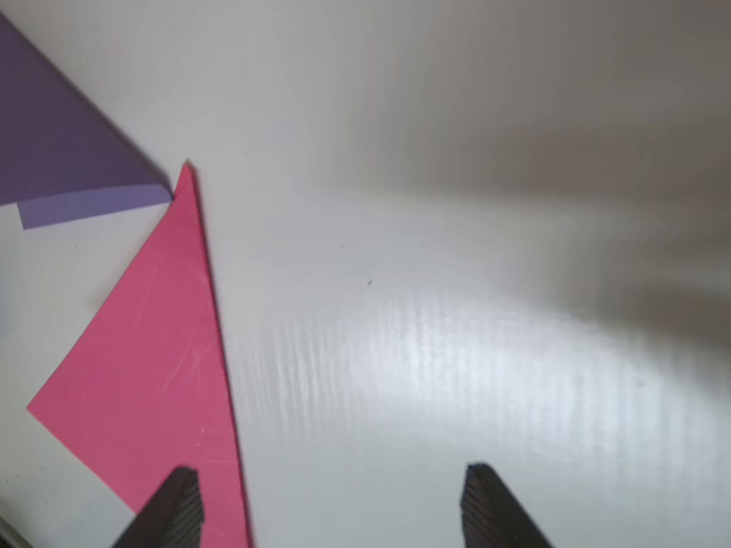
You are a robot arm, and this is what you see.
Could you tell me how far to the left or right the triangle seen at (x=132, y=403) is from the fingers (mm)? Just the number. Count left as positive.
+99
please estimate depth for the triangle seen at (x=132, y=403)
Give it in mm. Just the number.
244
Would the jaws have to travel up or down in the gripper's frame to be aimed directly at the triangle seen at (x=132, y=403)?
down
